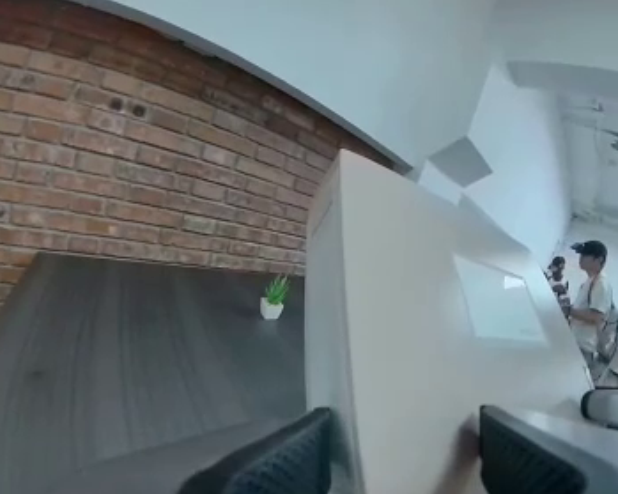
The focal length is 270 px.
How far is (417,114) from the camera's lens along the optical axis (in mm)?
1068

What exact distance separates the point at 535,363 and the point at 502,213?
225.2 centimetres

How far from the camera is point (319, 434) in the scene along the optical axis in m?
0.075

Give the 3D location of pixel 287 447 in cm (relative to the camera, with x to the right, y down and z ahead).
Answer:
(-0.9, 5.1, 6.1)

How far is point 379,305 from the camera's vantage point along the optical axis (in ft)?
0.319

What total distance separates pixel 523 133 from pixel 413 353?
2.464 m

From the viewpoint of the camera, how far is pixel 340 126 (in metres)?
1.087

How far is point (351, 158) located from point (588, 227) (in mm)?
6130

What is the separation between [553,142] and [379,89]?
8.719 feet

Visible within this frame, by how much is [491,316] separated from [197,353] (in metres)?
0.569

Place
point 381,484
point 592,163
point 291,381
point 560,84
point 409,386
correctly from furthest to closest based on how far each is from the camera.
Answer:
point 592,163
point 560,84
point 291,381
point 409,386
point 381,484

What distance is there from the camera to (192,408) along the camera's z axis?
1.308ft

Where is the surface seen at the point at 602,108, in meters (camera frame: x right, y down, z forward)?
(2.557, -1.465, 1.398)

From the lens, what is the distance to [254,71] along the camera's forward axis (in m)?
0.782

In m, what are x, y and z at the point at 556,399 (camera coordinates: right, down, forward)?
(0.129, 0.084, 0.089)

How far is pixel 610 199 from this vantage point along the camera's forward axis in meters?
2.503

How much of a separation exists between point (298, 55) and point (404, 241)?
0.884 m

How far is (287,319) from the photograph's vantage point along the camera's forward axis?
797 millimetres

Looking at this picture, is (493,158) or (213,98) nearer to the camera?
(213,98)

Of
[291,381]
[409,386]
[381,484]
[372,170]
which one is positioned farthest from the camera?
[291,381]

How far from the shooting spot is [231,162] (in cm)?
93.9

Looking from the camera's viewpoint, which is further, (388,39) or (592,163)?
(592,163)

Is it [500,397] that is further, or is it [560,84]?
[560,84]
